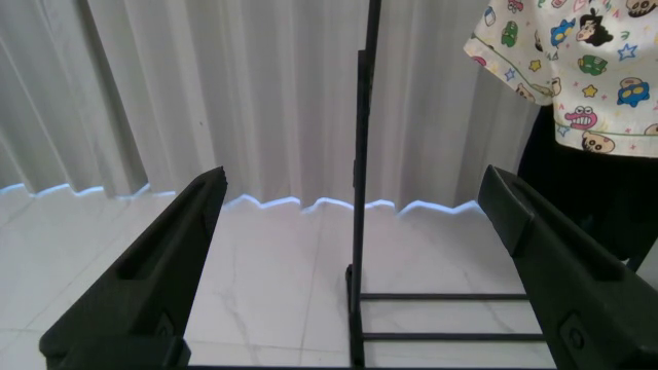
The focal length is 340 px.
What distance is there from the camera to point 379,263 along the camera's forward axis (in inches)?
46.25

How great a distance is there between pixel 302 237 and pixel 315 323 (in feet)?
1.278

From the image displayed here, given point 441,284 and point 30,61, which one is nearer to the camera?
point 441,284

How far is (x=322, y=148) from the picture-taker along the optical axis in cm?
139.6

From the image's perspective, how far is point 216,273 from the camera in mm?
1114

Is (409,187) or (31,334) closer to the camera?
(31,334)

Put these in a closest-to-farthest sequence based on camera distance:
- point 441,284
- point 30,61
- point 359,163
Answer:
point 359,163 → point 441,284 → point 30,61

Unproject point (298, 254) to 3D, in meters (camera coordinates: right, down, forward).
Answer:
(-0.104, 0.247, 1.207)

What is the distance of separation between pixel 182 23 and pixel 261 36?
0.277 metres

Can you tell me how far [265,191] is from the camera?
4.811 ft

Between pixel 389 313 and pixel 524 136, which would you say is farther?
pixel 524 136

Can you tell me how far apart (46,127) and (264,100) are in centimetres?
97.2

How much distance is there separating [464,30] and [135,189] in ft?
4.935

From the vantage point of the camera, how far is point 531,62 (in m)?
0.718

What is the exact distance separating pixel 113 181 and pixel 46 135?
0.326 meters

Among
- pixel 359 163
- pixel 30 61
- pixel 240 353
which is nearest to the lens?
pixel 359 163

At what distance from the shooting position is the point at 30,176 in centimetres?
151.0

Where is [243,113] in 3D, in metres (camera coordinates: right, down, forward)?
(-0.334, -0.287, 1.322)

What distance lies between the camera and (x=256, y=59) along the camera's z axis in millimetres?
1213

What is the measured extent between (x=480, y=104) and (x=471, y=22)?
29.8cm

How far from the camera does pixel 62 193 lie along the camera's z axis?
4.958 feet

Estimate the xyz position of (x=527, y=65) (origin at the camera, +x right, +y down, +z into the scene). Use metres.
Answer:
(0.439, -0.265, 0.726)

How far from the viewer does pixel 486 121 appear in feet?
4.283
